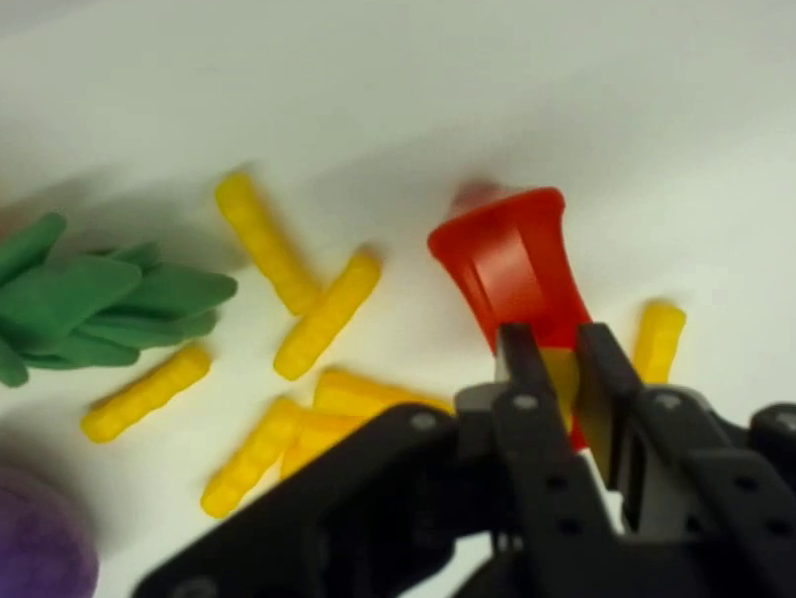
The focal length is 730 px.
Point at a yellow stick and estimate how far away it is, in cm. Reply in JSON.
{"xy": [277, 259], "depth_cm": 25.2}
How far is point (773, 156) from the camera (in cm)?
25.6
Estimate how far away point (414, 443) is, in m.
0.114
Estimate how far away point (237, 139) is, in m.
0.252
